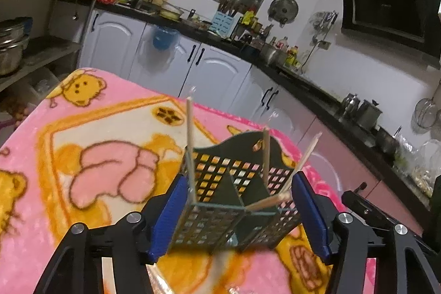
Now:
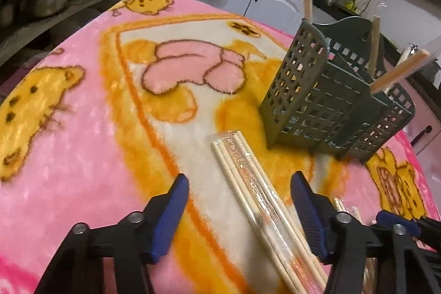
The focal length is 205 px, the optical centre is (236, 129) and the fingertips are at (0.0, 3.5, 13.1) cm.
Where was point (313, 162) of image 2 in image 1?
[211, 260]
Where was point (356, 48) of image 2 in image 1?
[247, 158]
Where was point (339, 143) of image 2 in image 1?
[238, 240]
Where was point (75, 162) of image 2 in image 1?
[31, 263]
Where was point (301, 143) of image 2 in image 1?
[197, 247]
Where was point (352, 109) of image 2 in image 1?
[233, 225]
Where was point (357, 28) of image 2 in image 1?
[245, 142]
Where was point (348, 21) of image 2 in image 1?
[234, 139]
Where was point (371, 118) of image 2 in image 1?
[262, 223]
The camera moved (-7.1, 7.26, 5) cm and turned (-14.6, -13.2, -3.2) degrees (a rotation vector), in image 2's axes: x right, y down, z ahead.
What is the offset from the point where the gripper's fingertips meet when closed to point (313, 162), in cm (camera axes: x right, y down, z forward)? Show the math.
Match in image 1: (211, 260)
Lens distortion: too large to triangulate
Depth ≈ 22.1 cm
Right of the camera ≈ 8.9 cm
Down from the camera ≈ 3.8 cm
Offset = (right, down, depth) − fingertips = (8.9, 3.8, 22.1) − (0.0, 3.5, 13.1) = (8.9, 0.3, 9.0) cm
Would closing now pinch that exact spot? no
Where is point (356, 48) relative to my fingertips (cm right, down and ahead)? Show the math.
Match in image 1: (247, 158)
Lens distortion: too large to triangulate
Depth ≈ 20.4 cm
Right of the camera ≈ 14.5 cm
Down from the camera ≈ -9.8 cm
Offset = (right, down, depth) − fingertips = (14.5, -9.8, 20.4) − (0.0, 3.5, 13.1) = (14.5, -13.3, 7.3) cm
Would closing now pinch that exact spot? no
